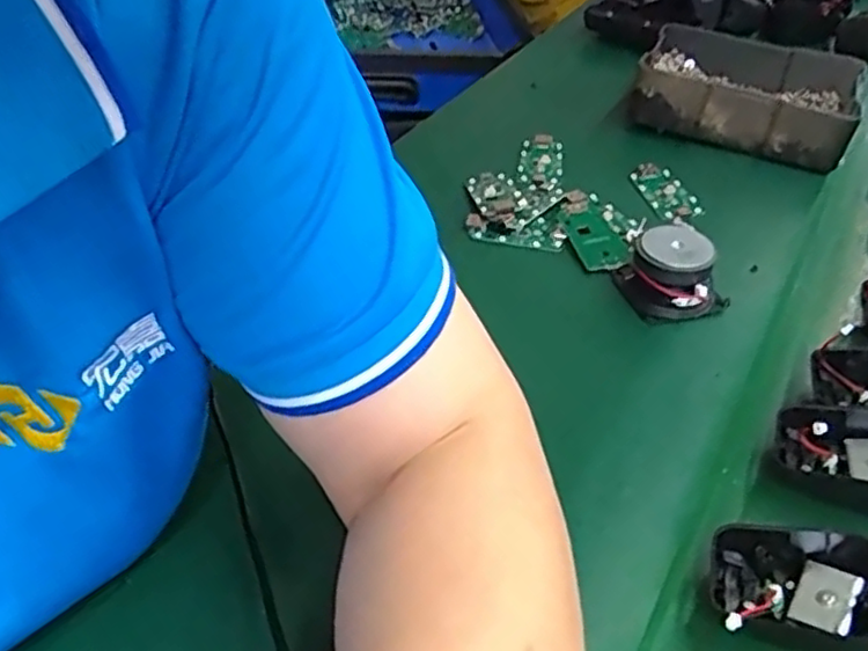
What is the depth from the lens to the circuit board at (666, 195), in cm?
53.1
